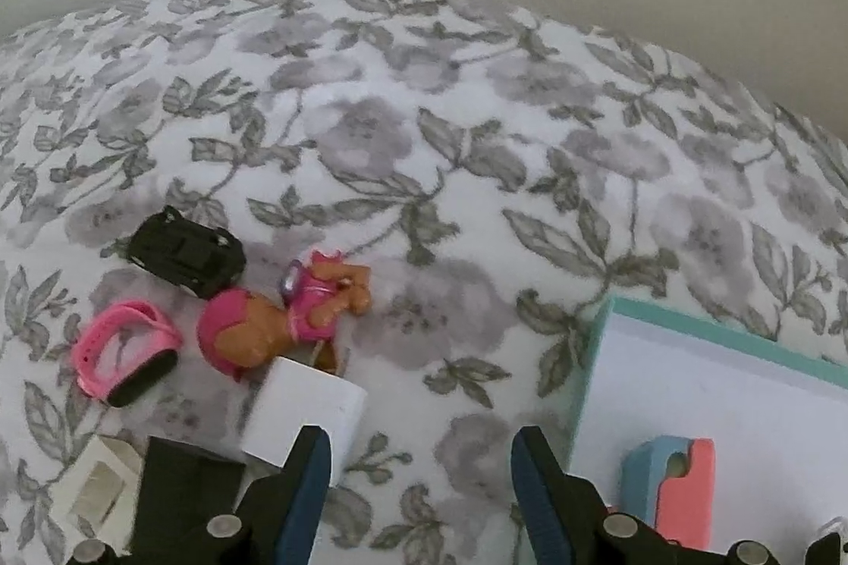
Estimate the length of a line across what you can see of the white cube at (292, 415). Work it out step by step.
Real span ≈ 4.3 cm
Endpoints: (254, 402), (354, 438)
Span in the image = sqrt((354 - 254)^2 + (438 - 402)^2) = 106 px
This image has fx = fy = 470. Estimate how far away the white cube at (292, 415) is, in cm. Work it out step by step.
Depth = focal length * real span / span in the image = 470 * 4.3 / 106 = 19.1 cm
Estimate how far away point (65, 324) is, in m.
0.222
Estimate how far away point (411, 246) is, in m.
0.232
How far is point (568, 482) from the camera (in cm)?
9.1
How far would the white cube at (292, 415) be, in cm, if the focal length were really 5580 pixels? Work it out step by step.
Depth = focal length * real span / span in the image = 5580 * 4.3 / 106 = 226.4 cm
